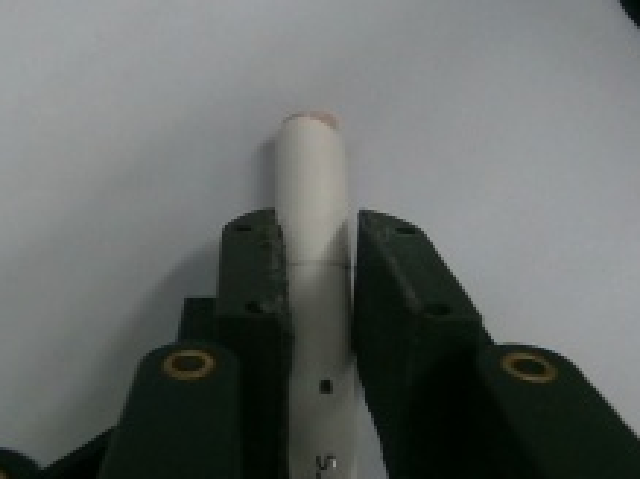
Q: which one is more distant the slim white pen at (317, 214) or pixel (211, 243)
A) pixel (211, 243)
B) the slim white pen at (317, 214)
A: A
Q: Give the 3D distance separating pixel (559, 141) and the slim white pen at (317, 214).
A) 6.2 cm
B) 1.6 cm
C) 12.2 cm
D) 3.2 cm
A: A
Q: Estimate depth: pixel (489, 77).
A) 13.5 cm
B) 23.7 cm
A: A
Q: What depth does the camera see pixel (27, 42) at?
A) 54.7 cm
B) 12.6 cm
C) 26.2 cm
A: B
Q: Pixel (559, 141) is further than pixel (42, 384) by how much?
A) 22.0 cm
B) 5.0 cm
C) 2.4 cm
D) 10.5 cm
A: C
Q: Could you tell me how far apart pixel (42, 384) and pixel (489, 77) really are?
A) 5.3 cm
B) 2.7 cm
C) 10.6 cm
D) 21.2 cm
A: C
